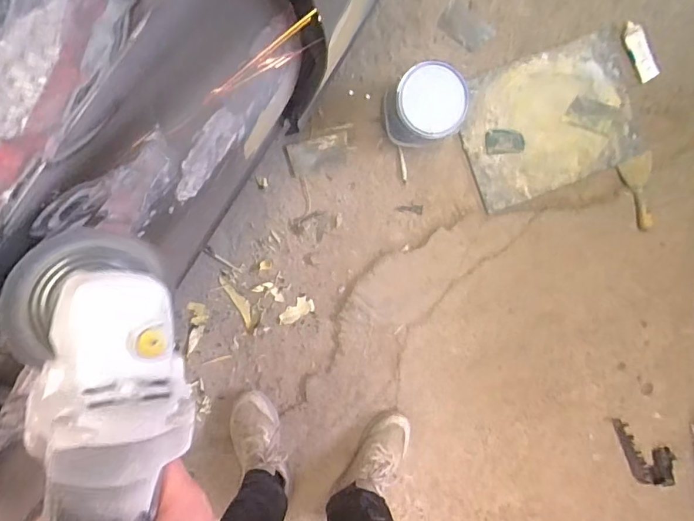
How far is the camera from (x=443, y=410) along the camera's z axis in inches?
46.41

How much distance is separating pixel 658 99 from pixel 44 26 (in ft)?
4.500

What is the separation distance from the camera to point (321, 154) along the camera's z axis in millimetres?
1102

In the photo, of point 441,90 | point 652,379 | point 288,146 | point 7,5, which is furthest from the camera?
point 652,379

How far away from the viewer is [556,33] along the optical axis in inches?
45.01

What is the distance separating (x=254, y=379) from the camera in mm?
1141

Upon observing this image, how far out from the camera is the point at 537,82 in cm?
113.7

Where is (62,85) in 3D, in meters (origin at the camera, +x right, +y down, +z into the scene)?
(-0.126, -0.077, 0.206)

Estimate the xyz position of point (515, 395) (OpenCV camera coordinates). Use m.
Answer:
(0.425, 0.341, 1.179)

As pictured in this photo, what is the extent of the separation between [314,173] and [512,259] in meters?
0.530

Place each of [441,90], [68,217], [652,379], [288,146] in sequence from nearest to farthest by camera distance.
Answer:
1. [68,217]
2. [441,90]
3. [288,146]
4. [652,379]

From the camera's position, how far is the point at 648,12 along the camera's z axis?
115.0cm

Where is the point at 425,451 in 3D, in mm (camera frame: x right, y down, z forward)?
(199, 483, 1182)

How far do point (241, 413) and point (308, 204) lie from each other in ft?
1.695

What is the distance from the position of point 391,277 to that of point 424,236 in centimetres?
13.1

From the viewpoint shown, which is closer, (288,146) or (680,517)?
(288,146)

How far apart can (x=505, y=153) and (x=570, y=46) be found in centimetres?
30.7

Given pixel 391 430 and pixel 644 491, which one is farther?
pixel 644 491

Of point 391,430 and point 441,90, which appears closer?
point 441,90

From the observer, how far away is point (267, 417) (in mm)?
1079

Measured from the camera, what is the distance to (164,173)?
0.342 m

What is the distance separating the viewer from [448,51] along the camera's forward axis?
1.112 m

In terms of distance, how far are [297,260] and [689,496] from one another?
117.6 centimetres
